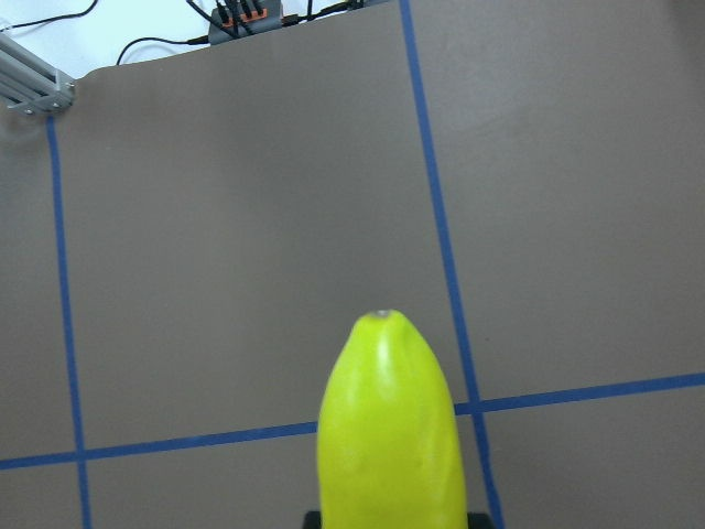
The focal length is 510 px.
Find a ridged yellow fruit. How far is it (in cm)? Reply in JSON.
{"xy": [390, 463], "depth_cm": 12.1}
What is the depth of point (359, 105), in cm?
49.8
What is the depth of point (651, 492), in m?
0.41
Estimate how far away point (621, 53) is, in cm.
45.8
